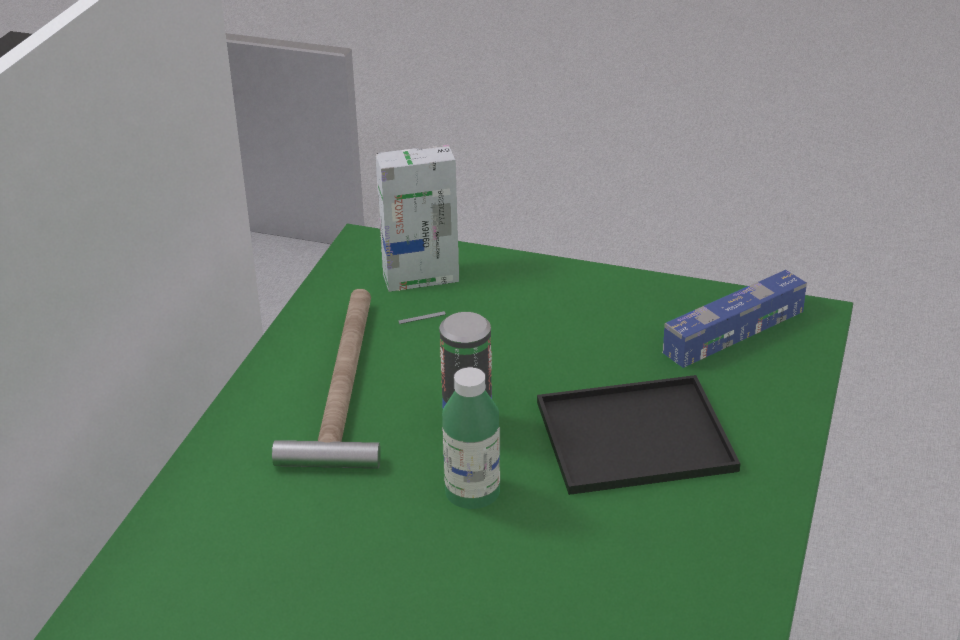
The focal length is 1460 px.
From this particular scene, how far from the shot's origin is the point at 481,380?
1.405 metres

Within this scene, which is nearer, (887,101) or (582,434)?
(582,434)

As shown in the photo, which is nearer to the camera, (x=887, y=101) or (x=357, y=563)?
(x=357, y=563)

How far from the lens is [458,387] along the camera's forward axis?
140.4 cm

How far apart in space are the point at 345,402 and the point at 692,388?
1.264 feet

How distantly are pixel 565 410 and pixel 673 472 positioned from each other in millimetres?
156

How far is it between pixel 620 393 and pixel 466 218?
6.322ft

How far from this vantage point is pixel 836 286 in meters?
3.240

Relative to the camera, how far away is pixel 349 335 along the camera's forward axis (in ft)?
5.504

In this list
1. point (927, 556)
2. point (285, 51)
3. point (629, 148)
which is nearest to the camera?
point (927, 556)

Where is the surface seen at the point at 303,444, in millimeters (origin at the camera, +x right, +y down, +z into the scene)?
(-184, 130, 1517)

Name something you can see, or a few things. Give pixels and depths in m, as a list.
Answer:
- bottle (471,442): 1.421 m
- hammer (336,407): 1.569 m

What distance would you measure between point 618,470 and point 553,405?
0.127m

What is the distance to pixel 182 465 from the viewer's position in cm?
153.3

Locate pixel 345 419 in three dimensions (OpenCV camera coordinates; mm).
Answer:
(-145, 107, 1569)

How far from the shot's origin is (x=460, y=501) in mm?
1468

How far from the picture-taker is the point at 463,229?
3.465 meters

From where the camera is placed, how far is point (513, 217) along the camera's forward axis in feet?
11.506
